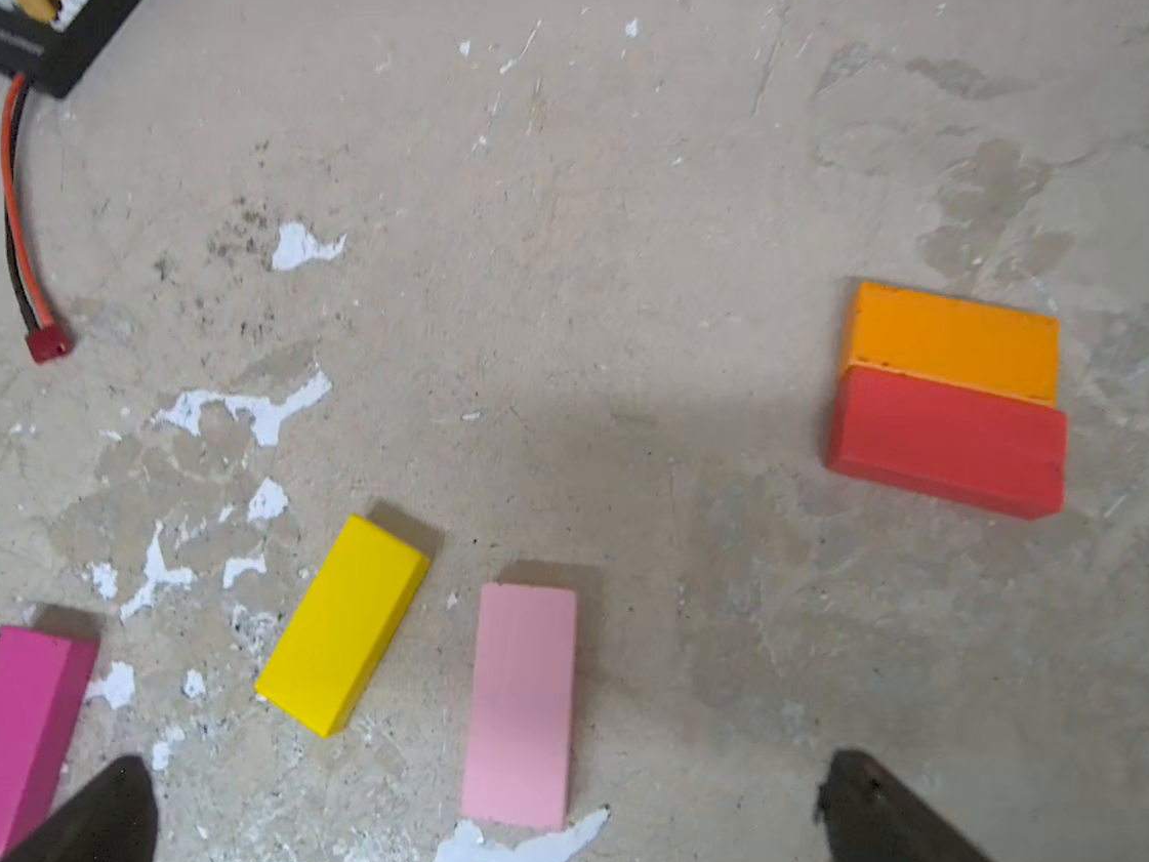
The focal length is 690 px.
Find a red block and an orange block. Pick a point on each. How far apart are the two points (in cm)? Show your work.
Red block: pixel (948, 442), depth: about 20.5 cm
Orange block: pixel (920, 335), depth: about 21.7 cm
Gap across the image: about 3.1 cm
Depth gap = 21.7 - 20.5 = 1.2 cm
Straight-line distance = sqrt(gap across the image^2 + depth gap^2) = sqrt(3.1^2 + 1.2^2) = 3.3 cm
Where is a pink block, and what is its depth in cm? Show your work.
Pixel: (524, 647)
Edges: (471, 701), (572, 711)
Span in pixels = sqrt((572 - 471)^2 + (711 - 701)^2) = 101 px
Real span: about 3.0 cm
Distance from the camera = focal length * real span / span in pixels = 690 * 3.0 / 101 = 20.5 cm
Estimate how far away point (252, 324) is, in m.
0.272
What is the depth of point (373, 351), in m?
0.261
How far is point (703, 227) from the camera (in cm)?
25.7
